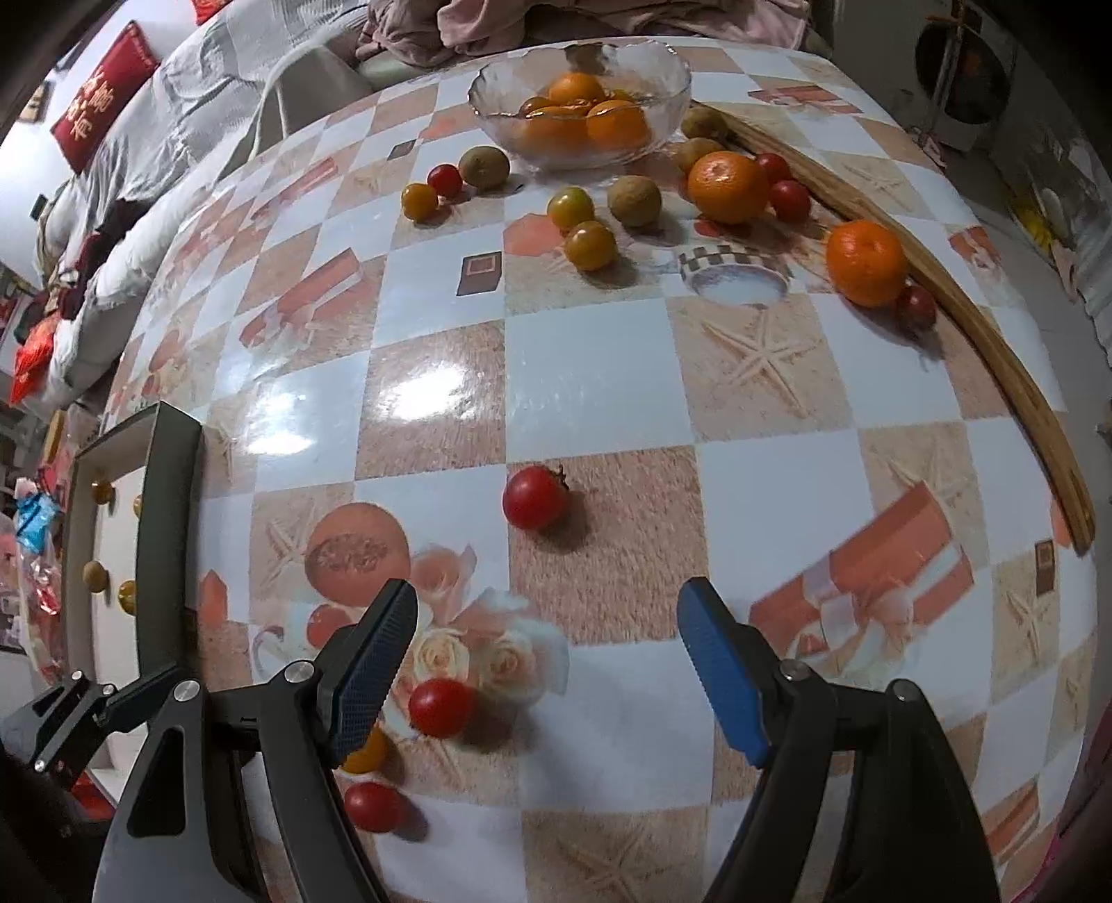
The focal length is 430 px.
Quick one: is the red tomato under 2 in wide? -> yes
